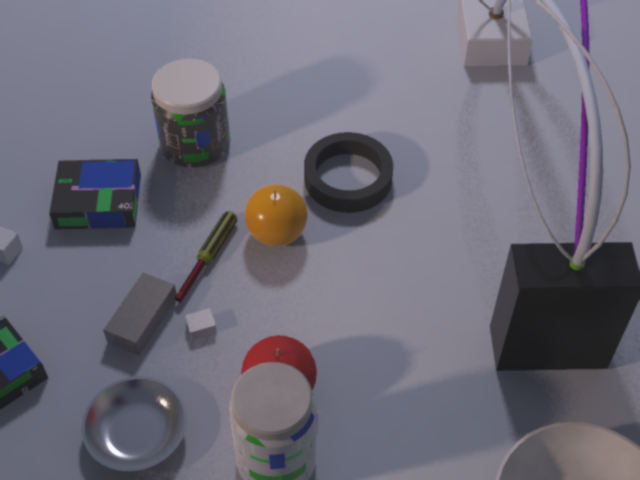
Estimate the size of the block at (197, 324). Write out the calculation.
Actual size ≈ 2.6 cm
Opposite edges: (188, 327), (213, 320)
Size in the image = √((213 − 188)² + (327 − 320)²) = 26 px
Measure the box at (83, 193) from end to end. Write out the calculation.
Actual size ≈ 9.3 cm
Opposite edges: (53, 193), (138, 193)
Size in the image = 138 − 53 = 85 px
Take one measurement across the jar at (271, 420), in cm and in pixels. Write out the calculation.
Actual size ≈ 7.2 cm
Opposite edges: (230, 420), (315, 420)
Size in the image = 315 − 230 = 85 px
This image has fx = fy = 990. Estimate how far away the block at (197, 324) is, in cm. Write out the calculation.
Distance from the camera = focal length × actual size ÷ size in the image = 990 × 2.6 ÷ 26 = 99.0 cm
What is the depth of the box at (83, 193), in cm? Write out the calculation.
Distance from the camera = focal length × actual size ÷ size in the image = 990 × 9.3 ÷ 85 = 108.3 cm
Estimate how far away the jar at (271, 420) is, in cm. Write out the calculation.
Distance from the camera = focal length × actual size ÷ size in the image = 990 × 7.2 ÷ 85 = 83.9 cm
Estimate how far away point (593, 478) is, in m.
0.92
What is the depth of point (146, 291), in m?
1.02
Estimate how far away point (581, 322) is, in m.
0.92
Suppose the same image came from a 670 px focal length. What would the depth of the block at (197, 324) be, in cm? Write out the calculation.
Distance from the camera = focal length × actual size ÷ size in the image = 670 × 2.6 ÷ 26 = 67.0 cm
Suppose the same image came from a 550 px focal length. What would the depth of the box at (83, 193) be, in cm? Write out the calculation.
Distance from the camera = focal length × actual size ÷ size in the image = 550 × 9.3 ÷ 85 = 60.2 cm
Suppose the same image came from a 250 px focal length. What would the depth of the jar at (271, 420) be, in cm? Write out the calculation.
Distance from the camera = focal length × actual size ÷ size in the image = 250 × 7.2 ÷ 85 = 21.2 cm
